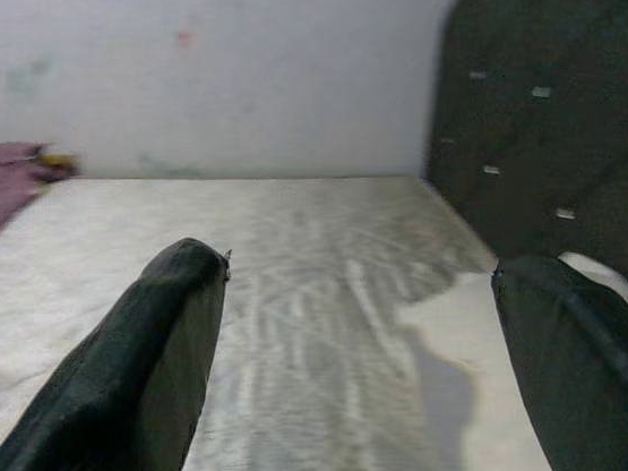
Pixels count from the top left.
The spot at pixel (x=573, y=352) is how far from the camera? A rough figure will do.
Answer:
7 cm.
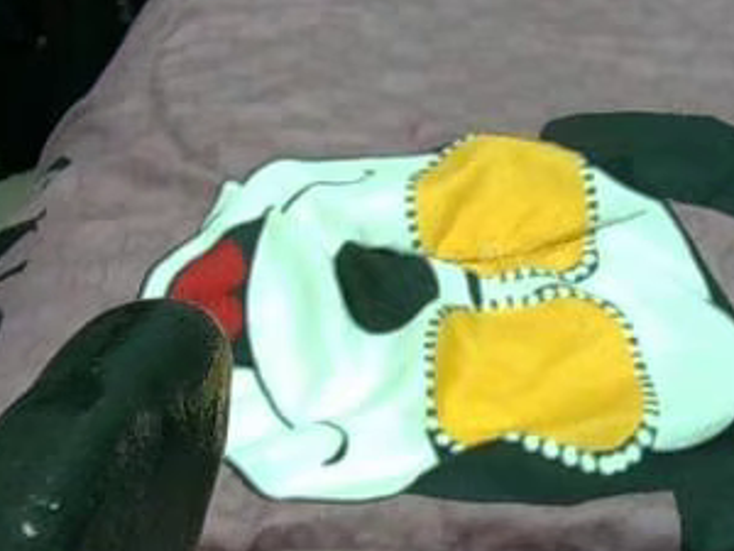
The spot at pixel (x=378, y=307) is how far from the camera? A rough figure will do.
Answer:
31 cm.
